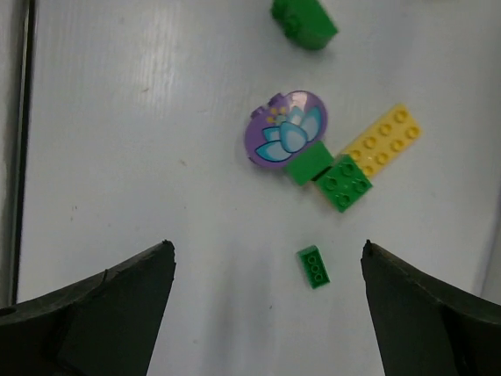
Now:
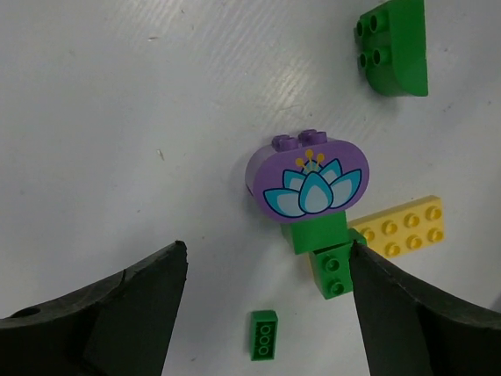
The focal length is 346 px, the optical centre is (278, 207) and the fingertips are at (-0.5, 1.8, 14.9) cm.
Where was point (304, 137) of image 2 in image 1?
[269, 103]
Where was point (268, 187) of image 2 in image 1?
[256, 146]
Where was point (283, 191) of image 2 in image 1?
[268, 144]
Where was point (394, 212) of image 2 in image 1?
[368, 129]
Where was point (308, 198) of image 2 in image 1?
[288, 142]
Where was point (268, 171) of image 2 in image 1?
[251, 135]
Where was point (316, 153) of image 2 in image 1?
[279, 108]
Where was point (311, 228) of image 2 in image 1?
[302, 163]
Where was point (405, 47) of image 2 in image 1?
[305, 8]
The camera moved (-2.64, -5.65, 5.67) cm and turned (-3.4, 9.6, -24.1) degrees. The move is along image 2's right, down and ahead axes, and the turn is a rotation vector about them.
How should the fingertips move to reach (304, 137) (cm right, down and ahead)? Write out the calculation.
Match in image 1: (269, 103)
Lens distortion: small
Without the rotation = (269, 103) rotated by (3.4, -9.6, 24.1) degrees = (260, 73)
Parallax in y = 73 - 137 = -64 px
Pixels from centre = 73 - 207 = -134 px
Depth = (focal length * move down - pixels from centre * move ahead) / parallax = (346 * (-5.65) - (-134) * 5.67) / (-64) = (-1954.9 - (-759.78)) / (-64) = -1195.12 / (-64) = 18.7 cm
Right of the camera = (x - centre x) * depth / focal length = (304 - 278) * 18.7 / 346 = 1.4 cm
Down from the camera = (y - centre y) * depth / focal length = (137 - 207) * 18.7 / 346 = -3.8 cm
From the fingertips = (right, down, depth) - fingertips = (1.4, -3.8, 18.7) - (-0.5, 1.8, 14.9) = (1.9, -5.6, 3.8) cm
Between the fingers? no
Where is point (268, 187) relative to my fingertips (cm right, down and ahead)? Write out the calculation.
Match in image 1: (256, 146)
Lens distortion: small
Without the rotation = (256, 146) rotated by (3.4, -9.6, 24.1) degrees = (230, 108)
Parallax in y = 108 - 187 = -79 px
Pixels from centre = 108 - 207 = -99 px
Depth = (focal length * move down - pixels from centre * move ahead) / parallax = (346 * (-5.65) - (-99) * 5.67) / (-79) = (-1954.9 - (-561.33)) / (-79) = -1393.57 / (-79) = 17.6 cm
Right of the camera = (x - centre x) * depth / focal length = (268 - 278) * 17.6 / 346 = -0.5 cm
Down from the camera = (y - centre y) * depth / focal length = (187 - 207) * 17.6 / 346 = -1.0 cm
From the fingertips = (right, down, depth) - fingertips = (-0.5, -1.0, 17.6) - (-0.5, 1.8, 14.9) = (0.0, -2.8, 2.7) cm
Between the fingers? no
